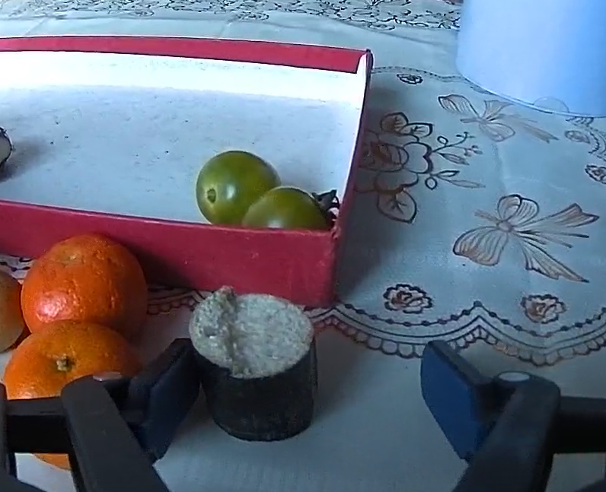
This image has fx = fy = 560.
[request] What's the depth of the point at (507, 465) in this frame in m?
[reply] 0.066
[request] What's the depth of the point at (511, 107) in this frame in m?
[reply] 0.356
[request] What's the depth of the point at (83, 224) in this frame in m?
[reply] 0.191
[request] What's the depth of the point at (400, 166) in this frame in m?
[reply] 0.286
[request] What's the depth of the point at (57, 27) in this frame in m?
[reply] 0.489
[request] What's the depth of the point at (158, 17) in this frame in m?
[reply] 0.513
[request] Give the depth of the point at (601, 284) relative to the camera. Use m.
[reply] 0.212
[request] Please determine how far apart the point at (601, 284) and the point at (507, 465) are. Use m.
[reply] 0.175
